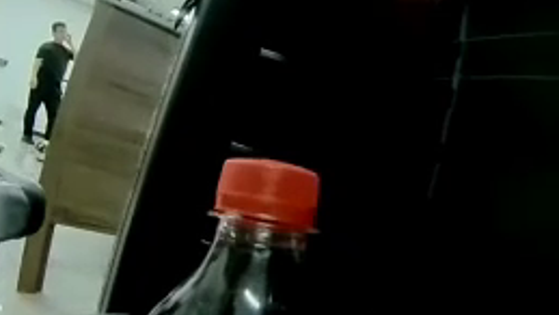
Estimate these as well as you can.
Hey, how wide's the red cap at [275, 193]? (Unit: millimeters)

Somewhere near 18 mm.

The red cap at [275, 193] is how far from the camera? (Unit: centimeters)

It's 9.9 cm away.

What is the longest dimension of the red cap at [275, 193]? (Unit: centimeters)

Probably 3.1 cm.

